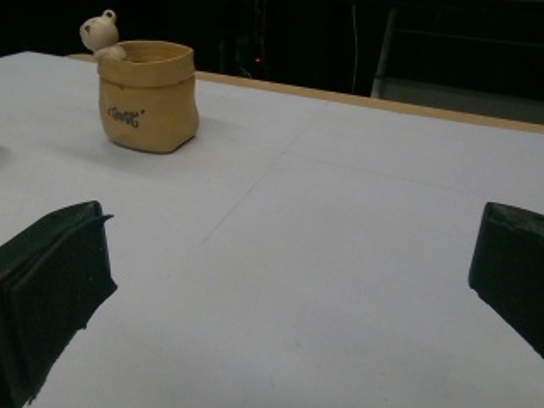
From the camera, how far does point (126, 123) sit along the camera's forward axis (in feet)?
0.977

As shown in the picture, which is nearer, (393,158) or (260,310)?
(260,310)

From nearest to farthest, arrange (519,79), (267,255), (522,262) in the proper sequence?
(522,262), (267,255), (519,79)

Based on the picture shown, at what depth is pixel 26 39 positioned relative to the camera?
4.124ft

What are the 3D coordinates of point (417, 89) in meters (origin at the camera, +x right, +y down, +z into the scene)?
(0.640, -0.506, 1.648)

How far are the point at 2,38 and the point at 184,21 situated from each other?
0.642 meters

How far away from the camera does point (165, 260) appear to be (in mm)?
207

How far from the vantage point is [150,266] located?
20.3 centimetres

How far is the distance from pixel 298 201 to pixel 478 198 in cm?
13.4

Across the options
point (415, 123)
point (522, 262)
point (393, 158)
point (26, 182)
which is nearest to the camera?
point (522, 262)

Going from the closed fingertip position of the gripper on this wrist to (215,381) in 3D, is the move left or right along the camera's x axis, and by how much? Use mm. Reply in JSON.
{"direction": "left", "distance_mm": 28}

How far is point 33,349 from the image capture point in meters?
0.061

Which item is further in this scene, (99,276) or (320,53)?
(320,53)

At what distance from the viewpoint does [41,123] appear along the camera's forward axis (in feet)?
1.164

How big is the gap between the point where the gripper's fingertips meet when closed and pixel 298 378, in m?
0.079

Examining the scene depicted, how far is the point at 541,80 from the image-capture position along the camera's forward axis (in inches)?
56.97

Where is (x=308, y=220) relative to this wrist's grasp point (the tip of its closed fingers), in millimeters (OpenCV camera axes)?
(20, 4, 133)

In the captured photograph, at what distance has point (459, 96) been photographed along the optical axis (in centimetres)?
159.9

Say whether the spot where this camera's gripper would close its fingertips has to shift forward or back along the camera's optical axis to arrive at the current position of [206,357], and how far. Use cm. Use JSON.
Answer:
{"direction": "forward", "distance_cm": 4.7}

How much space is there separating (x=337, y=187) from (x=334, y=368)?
14.8 centimetres

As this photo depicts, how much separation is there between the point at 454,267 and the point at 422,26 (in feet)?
5.222

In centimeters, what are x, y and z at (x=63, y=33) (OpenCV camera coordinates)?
(-79.4, -65.3, 137.0)

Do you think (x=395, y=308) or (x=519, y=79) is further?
(x=519, y=79)

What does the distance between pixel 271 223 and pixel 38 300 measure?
7.20 inches

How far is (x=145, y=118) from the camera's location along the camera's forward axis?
0.956 feet

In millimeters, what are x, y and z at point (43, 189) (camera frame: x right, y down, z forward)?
(-166, -10, 261)

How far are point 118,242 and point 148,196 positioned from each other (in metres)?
0.050
